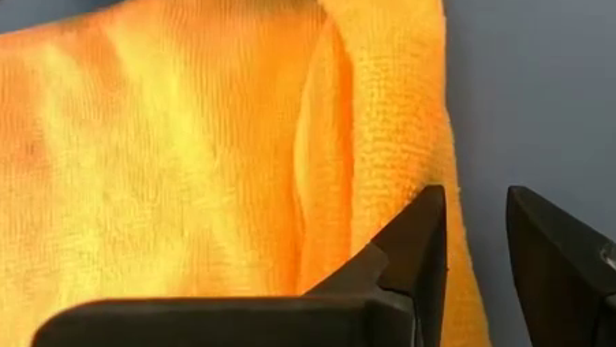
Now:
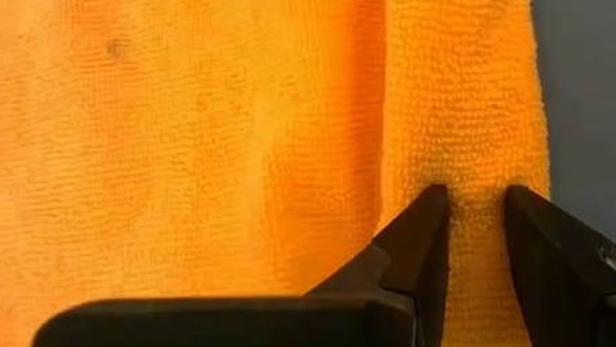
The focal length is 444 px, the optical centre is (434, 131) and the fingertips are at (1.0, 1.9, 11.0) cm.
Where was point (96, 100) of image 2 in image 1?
[11, 199]
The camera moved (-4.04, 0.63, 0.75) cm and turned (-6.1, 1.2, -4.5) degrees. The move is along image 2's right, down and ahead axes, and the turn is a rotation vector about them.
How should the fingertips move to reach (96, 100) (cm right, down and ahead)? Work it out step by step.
Match in image 1: (11, 199)
Lens distortion: small
Without the rotation = (11, 199) rotated by (6.1, -1.2, 4.5) degrees = (-6, 118)
Parallax in x = -6 - 96 = -102 px
Pixels from centre = -6 - 434 = -440 px
Depth = (focal length * move right - pixels from centre * move ahead) / parallax = (444 * (-4.04) - (-440) * 0.75) / (-102) = (-1793.76 - (-330)) / (-102) = -1463.76 / (-102) = 14.4 cm
Right of the camera = (x - centre x) * depth / focal length = (96 - 434) * 14.4 / 444 = -11.0 cm
Down from the camera = (y - centre y) * depth / focal length = (100 - 131) * 14.4 / 444 = -1.0 cm
From the fingertips = (right, down, depth) - fingertips = (-11.0, -1.0, 14.4) - (1.0, 1.9, 11.0) = (-12.0, -2.9, 3.4) cm
Between the fingers? no
